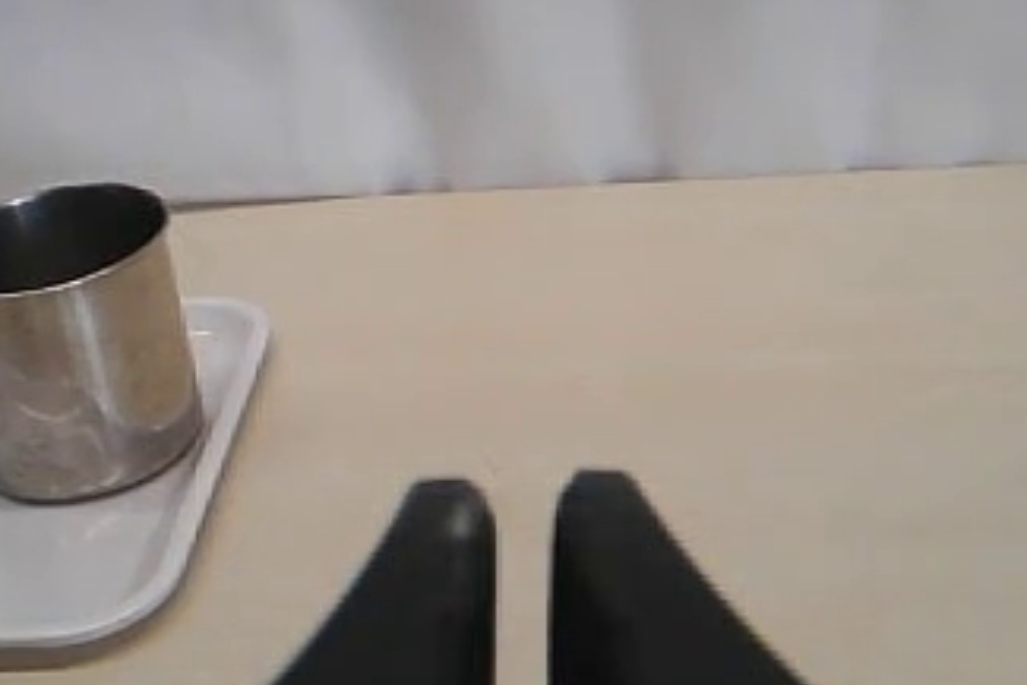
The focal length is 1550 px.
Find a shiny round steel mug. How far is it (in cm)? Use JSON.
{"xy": [39, 329], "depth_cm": 48.8}
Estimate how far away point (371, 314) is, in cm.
62.3
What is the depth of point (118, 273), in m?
0.495
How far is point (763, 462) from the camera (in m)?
0.512
